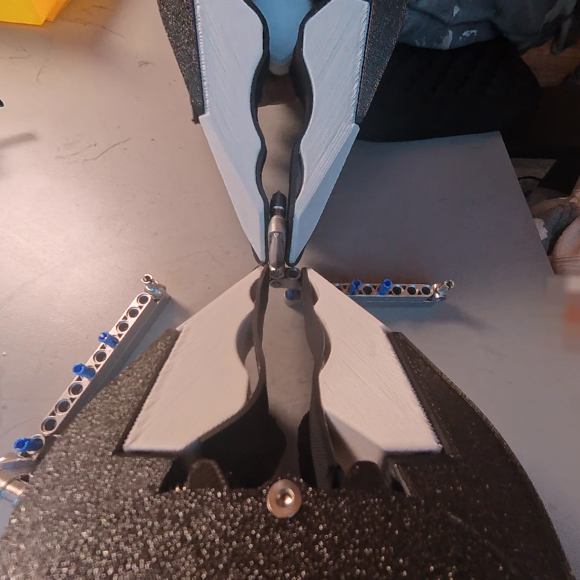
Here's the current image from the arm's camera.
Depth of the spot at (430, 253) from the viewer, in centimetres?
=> 19.4 cm.
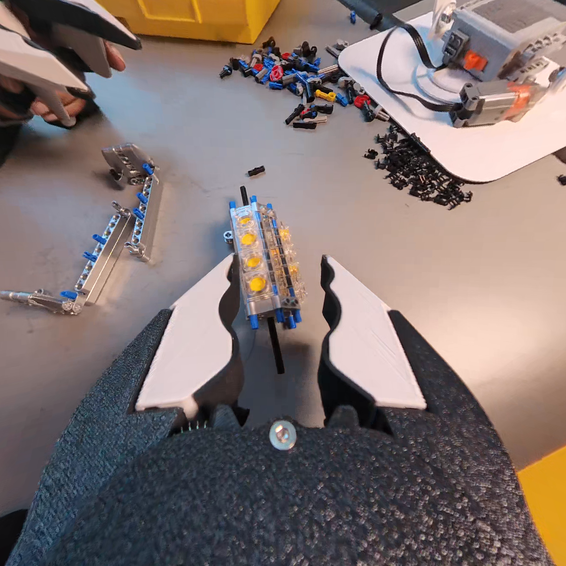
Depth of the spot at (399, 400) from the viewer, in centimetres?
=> 6.3 cm.
